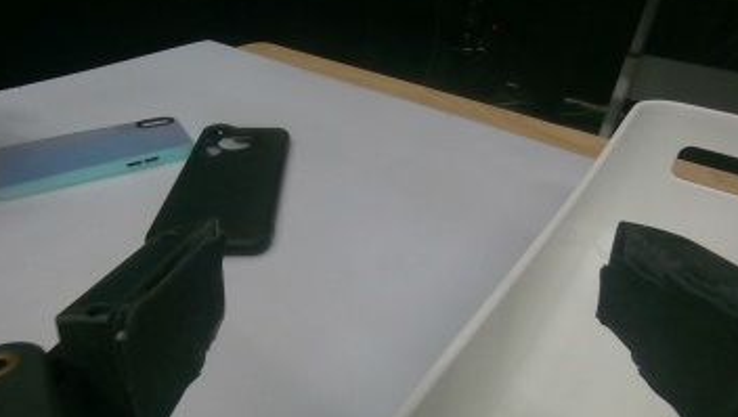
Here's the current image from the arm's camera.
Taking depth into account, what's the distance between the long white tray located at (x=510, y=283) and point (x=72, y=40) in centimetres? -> 130.4 centimetres
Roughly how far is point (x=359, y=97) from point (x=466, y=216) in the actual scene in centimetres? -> 23.3 centimetres
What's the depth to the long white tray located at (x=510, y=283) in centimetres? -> 13.4 centimetres
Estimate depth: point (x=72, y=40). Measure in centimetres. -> 110.2 centimetres
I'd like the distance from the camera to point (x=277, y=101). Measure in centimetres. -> 48.5 centimetres
